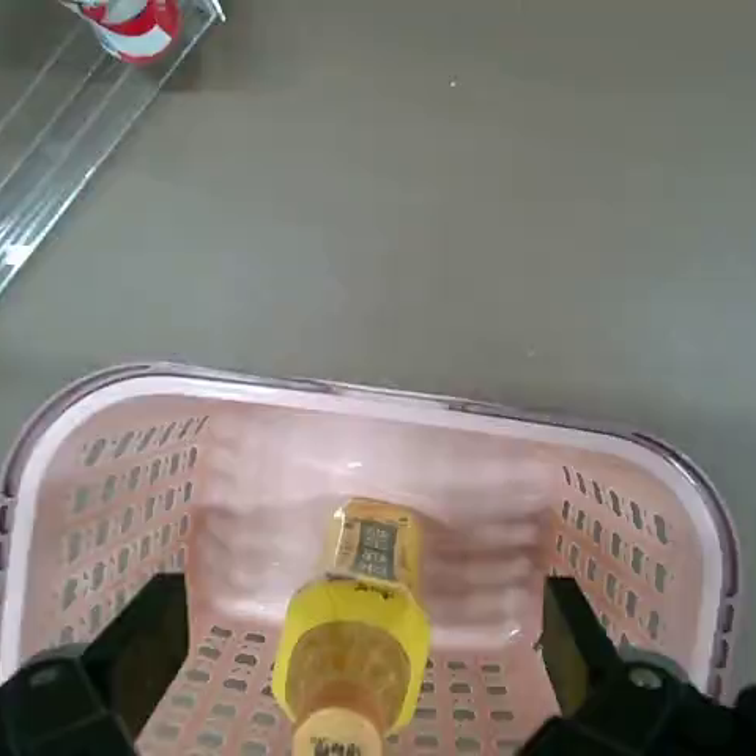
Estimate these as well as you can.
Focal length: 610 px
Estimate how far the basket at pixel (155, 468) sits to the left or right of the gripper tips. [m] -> left by 0.132
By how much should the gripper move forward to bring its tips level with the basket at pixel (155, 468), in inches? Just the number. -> 7.1
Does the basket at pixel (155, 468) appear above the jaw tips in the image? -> yes
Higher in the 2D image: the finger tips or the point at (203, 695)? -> the finger tips
